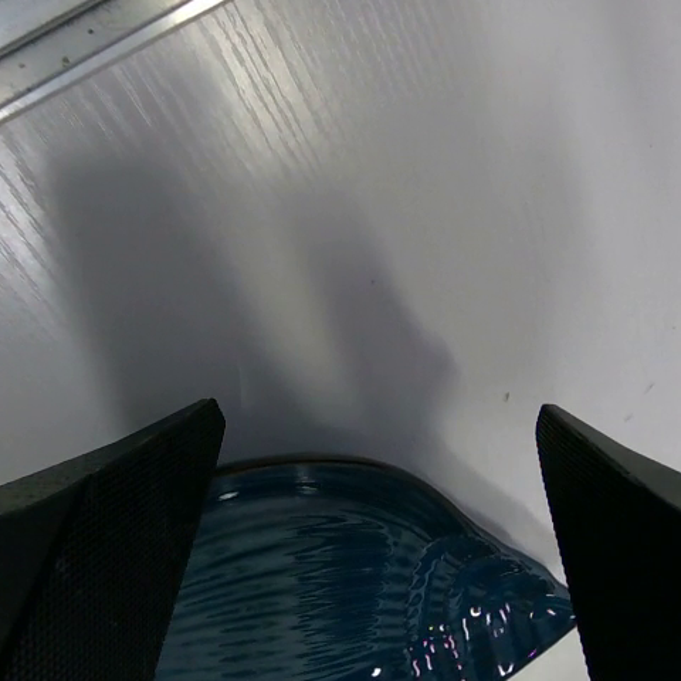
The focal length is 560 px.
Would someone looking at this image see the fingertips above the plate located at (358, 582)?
yep
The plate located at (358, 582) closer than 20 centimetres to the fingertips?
yep
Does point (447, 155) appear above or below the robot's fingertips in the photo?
above
